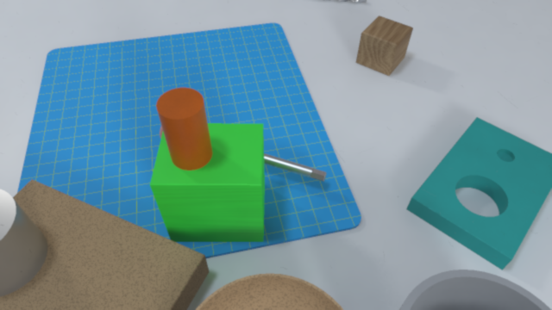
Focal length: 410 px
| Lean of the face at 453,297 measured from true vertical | 3 degrees |
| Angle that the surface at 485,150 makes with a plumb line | 90 degrees |
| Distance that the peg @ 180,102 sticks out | 4.0 cm |
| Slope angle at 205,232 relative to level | 90 degrees |
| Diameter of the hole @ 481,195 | 3.5 cm |
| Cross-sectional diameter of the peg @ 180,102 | 2.4 cm |
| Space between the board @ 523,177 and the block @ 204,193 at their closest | 10.1 cm |
